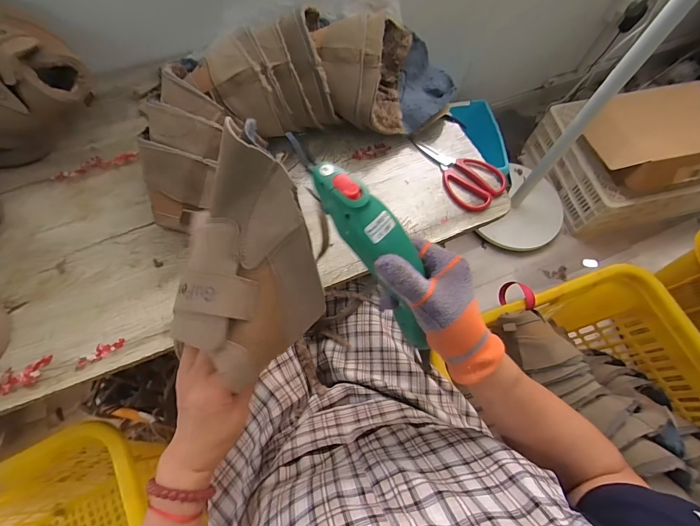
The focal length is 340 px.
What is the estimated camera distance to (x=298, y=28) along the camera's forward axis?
537 mm

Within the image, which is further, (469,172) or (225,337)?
(469,172)

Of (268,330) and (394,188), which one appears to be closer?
(268,330)

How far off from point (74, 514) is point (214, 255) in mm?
1006

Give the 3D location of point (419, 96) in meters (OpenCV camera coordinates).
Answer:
(0.134, -0.321, 0.665)

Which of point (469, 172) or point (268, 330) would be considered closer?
point (268, 330)

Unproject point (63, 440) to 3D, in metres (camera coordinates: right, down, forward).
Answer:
(-0.462, 0.286, 0.545)

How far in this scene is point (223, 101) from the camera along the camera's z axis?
0.524m

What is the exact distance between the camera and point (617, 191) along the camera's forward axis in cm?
106.4

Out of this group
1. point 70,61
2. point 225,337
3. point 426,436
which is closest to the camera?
point 225,337

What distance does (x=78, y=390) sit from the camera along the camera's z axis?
0.990 meters

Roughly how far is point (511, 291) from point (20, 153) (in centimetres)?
95.7

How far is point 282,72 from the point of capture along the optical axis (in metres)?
0.540

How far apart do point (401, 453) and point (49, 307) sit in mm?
549

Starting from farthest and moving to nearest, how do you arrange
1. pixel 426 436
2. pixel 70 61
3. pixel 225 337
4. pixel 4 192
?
pixel 4 192
pixel 70 61
pixel 426 436
pixel 225 337

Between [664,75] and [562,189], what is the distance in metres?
1.064

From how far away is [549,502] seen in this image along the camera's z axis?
0.246 metres

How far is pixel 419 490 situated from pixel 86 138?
0.779 metres

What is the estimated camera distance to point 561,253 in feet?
3.900

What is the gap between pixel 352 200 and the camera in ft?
0.857

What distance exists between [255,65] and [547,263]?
104.6 centimetres

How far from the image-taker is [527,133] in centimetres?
138.3

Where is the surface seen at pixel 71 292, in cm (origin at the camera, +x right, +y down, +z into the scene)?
(-42.1, 4.4, 51.5)
